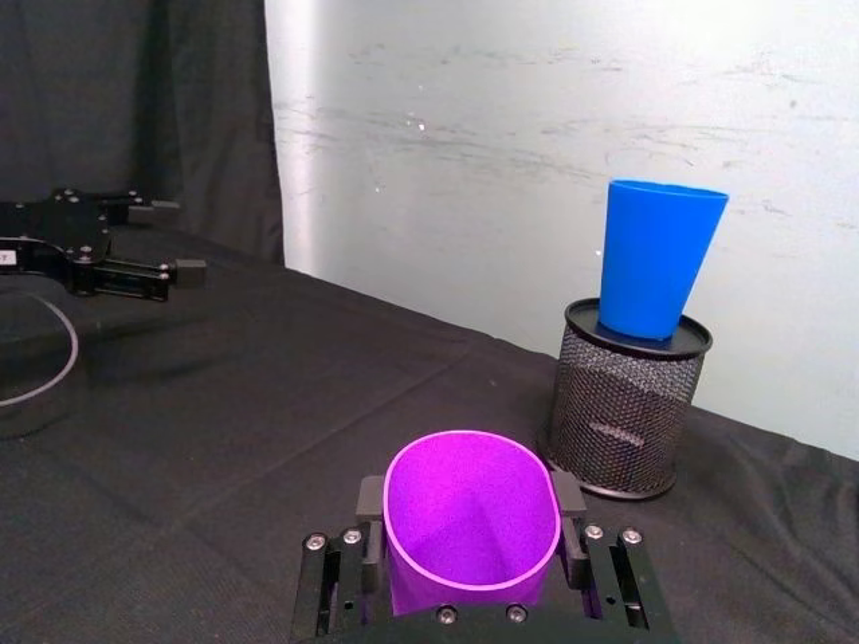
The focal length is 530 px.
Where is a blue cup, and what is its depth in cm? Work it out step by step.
Position in the image: (661, 227)
Edge pixels: (605, 255), (699, 266)
Apparent size = sqrt((699 - 605)^2 + (266 - 255)^2) = 95 px
Actual size ≈ 4.9 cm
Depth = focal length * actual size / apparent size = 530 * 4.9 / 95 = 27.3 cm
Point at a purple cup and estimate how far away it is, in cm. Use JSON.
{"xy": [473, 519], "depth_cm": 17.2}
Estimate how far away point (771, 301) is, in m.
0.632
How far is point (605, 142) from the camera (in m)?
0.690
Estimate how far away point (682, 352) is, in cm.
27.8
